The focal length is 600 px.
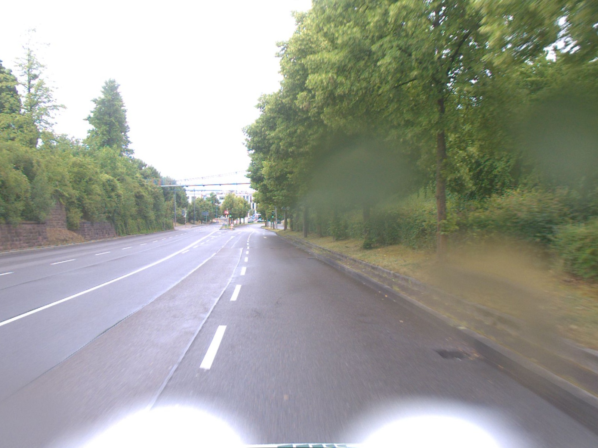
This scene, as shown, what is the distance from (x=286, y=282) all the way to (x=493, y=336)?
8.47 metres

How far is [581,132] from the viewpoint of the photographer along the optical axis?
1571 cm

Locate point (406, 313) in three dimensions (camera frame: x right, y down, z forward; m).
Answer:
(1.86, 1.47, 10.42)

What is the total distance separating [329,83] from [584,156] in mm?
7921

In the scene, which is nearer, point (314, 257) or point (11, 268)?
point (11, 268)

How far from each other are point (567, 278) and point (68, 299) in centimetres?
907

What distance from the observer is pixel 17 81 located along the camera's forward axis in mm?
36507

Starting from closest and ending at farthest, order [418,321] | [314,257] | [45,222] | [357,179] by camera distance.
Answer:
[418,321]
[357,179]
[314,257]
[45,222]

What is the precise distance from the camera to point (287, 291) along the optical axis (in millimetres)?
13501

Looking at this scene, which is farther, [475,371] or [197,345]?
[197,345]

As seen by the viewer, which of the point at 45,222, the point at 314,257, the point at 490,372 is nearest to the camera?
the point at 490,372

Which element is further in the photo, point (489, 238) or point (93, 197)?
point (93, 197)

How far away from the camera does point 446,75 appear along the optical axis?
13.2m

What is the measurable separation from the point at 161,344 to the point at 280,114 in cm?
1630

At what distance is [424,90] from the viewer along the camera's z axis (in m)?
13.4

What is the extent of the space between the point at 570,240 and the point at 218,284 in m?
8.30

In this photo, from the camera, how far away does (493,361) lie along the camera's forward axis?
22.9 feet

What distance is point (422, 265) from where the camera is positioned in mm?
14298

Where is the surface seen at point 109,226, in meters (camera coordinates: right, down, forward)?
(-15.31, 0.20, 48.73)

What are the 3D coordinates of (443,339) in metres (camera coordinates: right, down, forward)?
(1.91, 1.46, 8.03)

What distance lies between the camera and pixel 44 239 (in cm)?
3162

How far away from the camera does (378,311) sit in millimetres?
10635

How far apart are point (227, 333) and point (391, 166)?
17.2m
